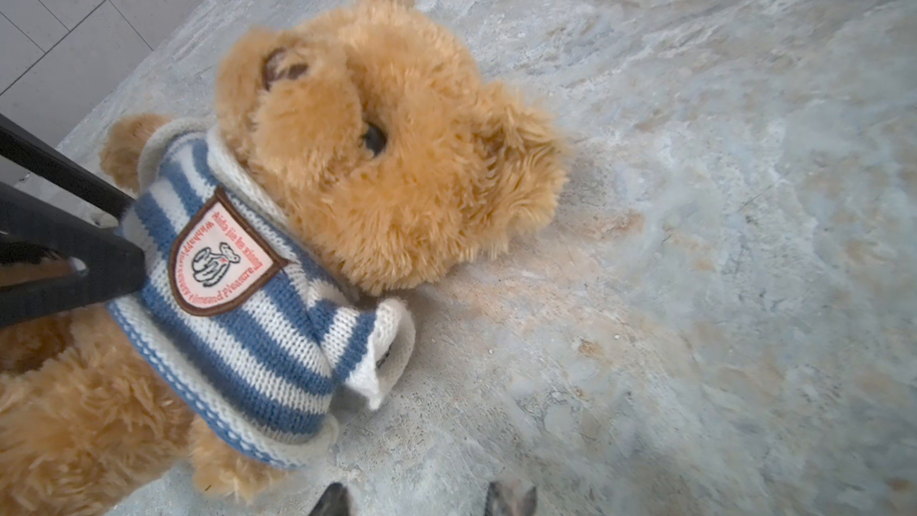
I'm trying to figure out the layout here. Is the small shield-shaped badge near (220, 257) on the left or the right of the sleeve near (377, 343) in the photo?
Left.

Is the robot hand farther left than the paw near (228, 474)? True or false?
False.

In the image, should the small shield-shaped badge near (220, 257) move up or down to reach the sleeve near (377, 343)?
Down.

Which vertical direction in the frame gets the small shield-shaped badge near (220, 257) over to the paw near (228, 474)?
Down.

